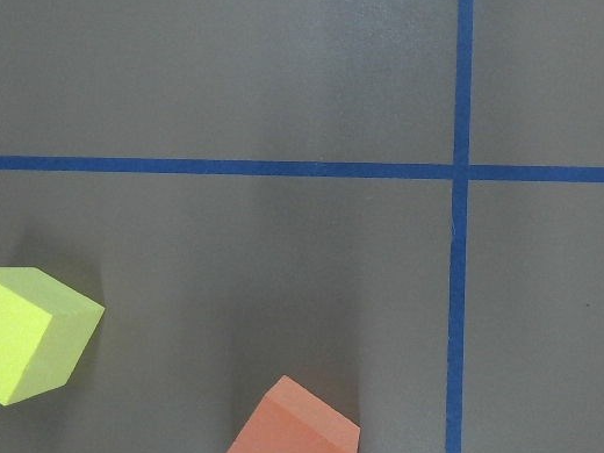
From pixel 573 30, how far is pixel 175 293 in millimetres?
318

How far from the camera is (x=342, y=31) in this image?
14.46 inches

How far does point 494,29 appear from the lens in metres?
0.353

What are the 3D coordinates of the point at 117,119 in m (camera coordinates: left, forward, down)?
(0.130, 0.386, -0.076)

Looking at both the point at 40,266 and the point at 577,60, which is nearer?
the point at 577,60

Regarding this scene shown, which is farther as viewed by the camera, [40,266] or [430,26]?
[40,266]

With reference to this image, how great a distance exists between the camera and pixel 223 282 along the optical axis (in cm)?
36.8

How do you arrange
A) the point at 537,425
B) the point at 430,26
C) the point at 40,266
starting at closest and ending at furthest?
the point at 537,425, the point at 430,26, the point at 40,266

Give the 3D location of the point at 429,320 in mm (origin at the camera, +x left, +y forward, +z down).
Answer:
(-83, 347, 61)

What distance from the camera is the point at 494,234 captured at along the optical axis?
0.344m

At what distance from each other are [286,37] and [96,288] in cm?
21.8

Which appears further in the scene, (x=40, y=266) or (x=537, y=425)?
(x=40, y=266)

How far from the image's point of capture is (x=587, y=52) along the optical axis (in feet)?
1.125

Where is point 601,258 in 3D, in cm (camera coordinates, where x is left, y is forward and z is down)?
(-19.1, 33.4, 2.0)

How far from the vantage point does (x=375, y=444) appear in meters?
0.346

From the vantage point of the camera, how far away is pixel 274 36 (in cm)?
37.4

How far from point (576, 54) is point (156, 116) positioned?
0.287 metres

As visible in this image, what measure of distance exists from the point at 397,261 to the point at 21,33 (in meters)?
0.319

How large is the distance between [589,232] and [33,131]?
1.276 feet

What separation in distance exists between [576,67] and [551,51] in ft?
0.064

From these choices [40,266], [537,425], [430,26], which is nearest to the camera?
[537,425]

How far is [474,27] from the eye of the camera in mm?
355

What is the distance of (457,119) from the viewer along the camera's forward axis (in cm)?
35.2
